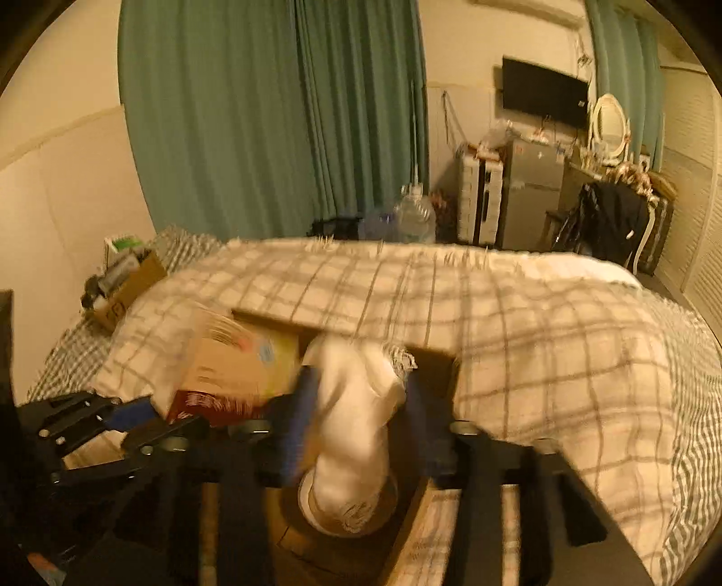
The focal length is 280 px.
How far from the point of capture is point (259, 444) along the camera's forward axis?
7.3 cm

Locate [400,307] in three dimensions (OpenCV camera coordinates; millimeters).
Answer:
(51, 7, 359)

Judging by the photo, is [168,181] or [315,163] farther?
[315,163]

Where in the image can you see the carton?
(239, 375)

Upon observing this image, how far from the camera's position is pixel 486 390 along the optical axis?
0.242m

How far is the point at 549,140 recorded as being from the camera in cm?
138.8

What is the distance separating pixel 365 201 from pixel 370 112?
29.51 inches

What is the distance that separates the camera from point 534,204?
1480 millimetres

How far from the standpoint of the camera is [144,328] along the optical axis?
0.306 m

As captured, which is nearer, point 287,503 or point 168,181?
point 287,503

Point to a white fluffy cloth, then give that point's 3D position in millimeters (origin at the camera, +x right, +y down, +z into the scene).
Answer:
(355, 405), at (-3, 51, 130)

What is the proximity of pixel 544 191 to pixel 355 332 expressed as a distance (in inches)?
69.93

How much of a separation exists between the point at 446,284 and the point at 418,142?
74.20 inches

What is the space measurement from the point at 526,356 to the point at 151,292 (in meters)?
0.543

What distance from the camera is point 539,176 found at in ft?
4.503

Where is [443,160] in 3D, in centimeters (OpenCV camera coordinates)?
(62.2, -106.6, 183.1)

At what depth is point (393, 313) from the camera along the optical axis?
0.353 m

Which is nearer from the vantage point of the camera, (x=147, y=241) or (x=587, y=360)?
(x=587, y=360)

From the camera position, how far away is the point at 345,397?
0.429 feet

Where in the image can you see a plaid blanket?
[541,360]
